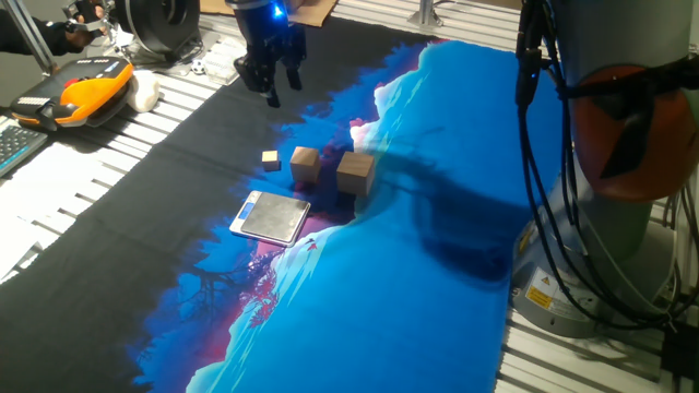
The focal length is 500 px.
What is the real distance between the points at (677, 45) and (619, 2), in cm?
6.2
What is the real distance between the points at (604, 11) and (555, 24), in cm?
6.2
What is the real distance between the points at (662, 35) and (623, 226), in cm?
19.7
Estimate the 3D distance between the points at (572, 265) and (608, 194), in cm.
19.2
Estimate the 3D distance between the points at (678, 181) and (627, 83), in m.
0.106
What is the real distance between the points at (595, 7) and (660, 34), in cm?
5.8
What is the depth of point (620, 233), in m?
0.637
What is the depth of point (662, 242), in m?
0.648
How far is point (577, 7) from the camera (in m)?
0.460
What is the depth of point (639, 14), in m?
0.433
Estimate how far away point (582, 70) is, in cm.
48.0
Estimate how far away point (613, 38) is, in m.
0.451
